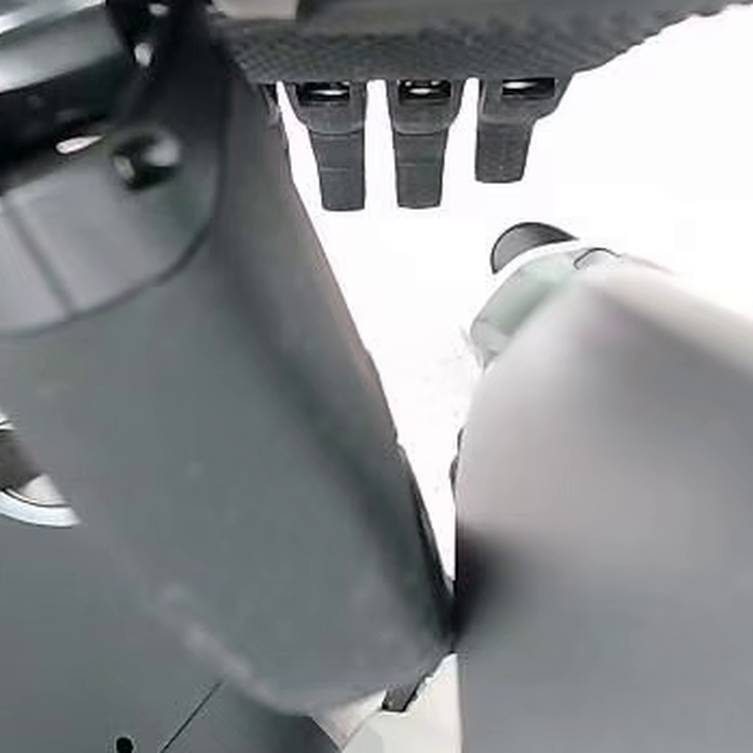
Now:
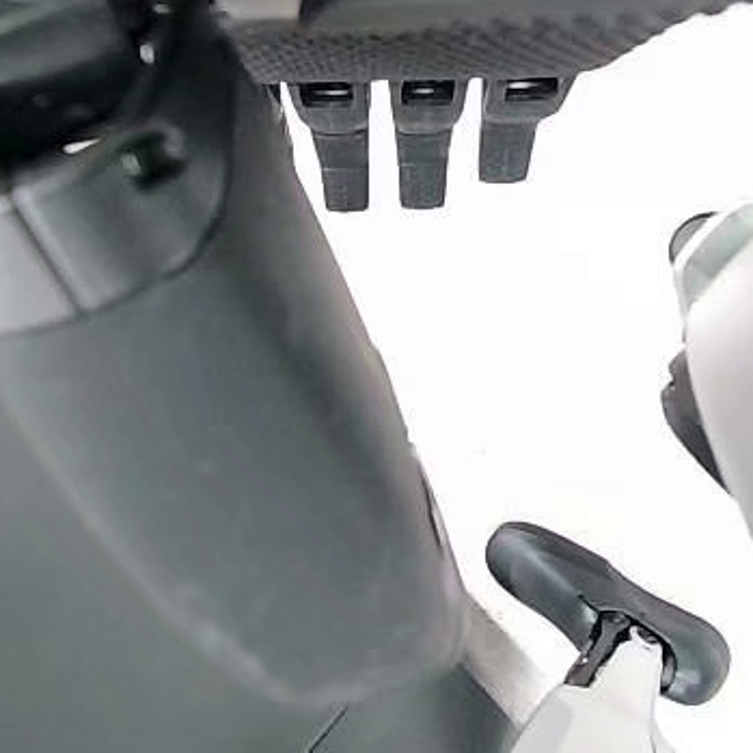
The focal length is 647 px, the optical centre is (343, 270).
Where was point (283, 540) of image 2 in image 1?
moved
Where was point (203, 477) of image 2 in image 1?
moved
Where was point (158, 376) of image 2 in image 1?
moved
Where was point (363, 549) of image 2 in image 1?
moved
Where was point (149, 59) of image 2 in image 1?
on the gripper
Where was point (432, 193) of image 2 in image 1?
on the gripper
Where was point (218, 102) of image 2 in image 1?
on the gripper
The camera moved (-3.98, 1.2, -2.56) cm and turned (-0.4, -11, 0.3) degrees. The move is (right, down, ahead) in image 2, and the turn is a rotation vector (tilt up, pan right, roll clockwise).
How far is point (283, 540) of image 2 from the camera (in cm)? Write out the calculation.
Match in image 1: it moved, so can't triangulate
Depth ≈ 7.4 cm
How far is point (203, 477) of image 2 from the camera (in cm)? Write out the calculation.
Match in image 1: it moved, so can't triangulate
Depth ≈ 6.8 cm
